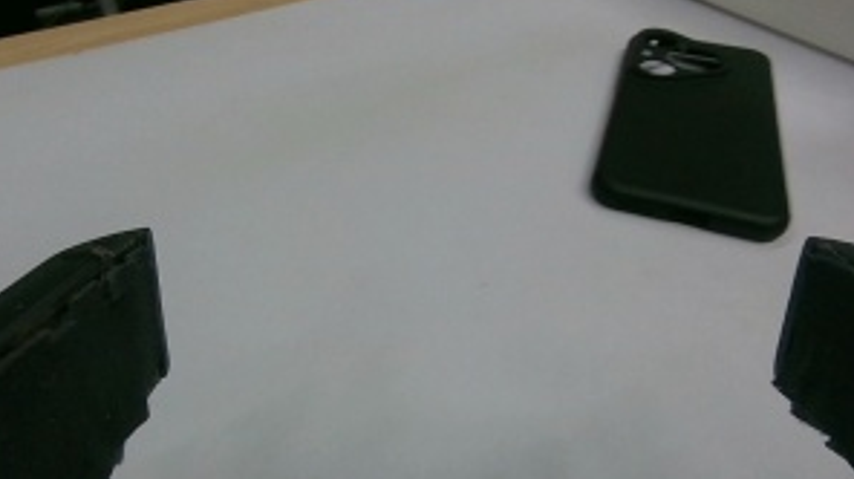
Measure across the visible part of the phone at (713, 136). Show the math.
Actual size ≈ 7.5 cm
Endpoints: (610, 112), (779, 152)
Apparent size = √((779 - 610)² + (152 - 112)²) = 174 px
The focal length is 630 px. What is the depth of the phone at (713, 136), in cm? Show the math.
Distance from the camera = focal length × actual size / apparent size = 630 × 7.5 / 174 = 27.2 cm
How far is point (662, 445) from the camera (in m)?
0.179
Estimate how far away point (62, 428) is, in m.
0.067
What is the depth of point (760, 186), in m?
0.257
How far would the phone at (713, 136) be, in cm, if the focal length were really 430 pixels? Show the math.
Distance from the camera = focal length × actual size / apparent size = 430 × 7.5 / 174 = 18.5 cm
